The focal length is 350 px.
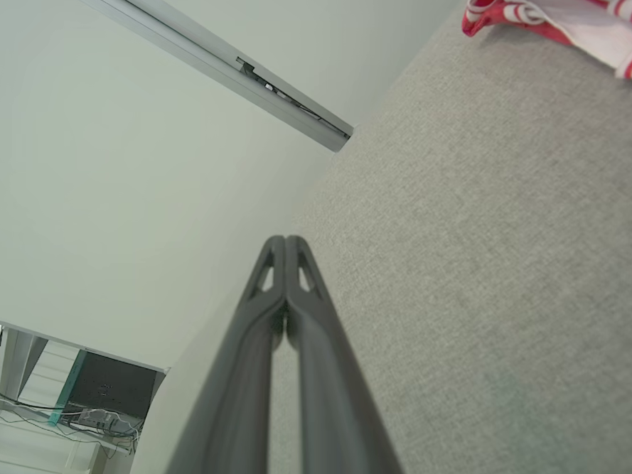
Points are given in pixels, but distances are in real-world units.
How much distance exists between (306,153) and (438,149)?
19.40 inches

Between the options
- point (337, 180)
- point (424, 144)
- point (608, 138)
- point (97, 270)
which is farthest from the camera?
point (97, 270)

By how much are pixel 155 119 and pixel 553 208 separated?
26.14 inches

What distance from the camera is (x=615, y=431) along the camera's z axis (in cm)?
11.8

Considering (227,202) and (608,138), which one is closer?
(608,138)

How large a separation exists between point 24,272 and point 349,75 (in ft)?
3.074

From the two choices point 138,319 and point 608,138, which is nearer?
point 608,138

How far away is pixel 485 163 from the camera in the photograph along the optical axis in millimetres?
203

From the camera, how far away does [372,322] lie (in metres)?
0.225

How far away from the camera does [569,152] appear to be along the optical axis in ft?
0.544

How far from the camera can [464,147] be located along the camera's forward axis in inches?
8.78

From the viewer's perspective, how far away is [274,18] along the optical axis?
552mm

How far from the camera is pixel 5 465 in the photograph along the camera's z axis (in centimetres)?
174.1

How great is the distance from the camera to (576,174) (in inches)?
6.28

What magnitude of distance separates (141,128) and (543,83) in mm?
659

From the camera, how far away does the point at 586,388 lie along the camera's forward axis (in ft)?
0.422

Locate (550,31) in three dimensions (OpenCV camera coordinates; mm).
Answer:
(131, -115, 196)

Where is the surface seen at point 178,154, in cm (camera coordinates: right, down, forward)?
(-28.2, -17.0, 68.5)

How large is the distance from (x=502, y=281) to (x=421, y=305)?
0.046 m

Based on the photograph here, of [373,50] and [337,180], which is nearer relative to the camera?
[337,180]

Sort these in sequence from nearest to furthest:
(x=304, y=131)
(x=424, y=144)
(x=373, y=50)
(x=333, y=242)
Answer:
(x=424, y=144)
(x=333, y=242)
(x=373, y=50)
(x=304, y=131)

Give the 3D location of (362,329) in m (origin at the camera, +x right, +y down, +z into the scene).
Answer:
(0.029, 0.059, 0.230)

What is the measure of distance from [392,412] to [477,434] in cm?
4.6
